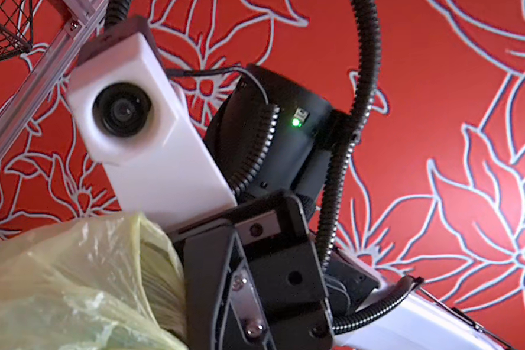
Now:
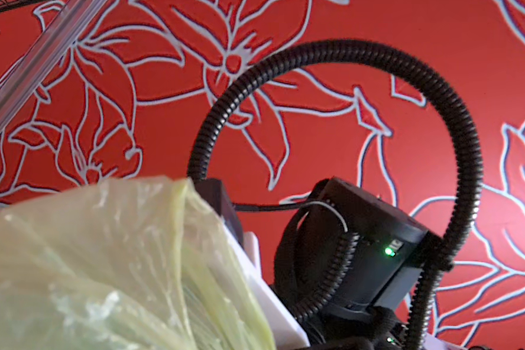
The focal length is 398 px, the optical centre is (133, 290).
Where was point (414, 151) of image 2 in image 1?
[381, 155]
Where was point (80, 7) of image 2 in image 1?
[62, 47]
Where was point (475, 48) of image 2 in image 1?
[428, 57]
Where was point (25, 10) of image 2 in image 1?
[8, 60]
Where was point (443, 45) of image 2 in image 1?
[398, 56]
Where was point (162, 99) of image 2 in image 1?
hidden
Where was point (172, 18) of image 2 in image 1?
hidden
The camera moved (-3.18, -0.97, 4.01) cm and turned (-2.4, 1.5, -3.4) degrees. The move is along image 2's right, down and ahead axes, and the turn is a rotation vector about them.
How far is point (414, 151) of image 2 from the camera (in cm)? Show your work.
Same point in image 1: (381, 155)
Lens distortion: small, but non-square pixels can throw off triangulation
Depth by eye ≈ 61.3 cm
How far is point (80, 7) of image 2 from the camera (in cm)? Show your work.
Same point in image 1: (62, 47)
Lens distortion: small, but non-square pixels can throw off triangulation
Depth by eye ≈ 64.1 cm
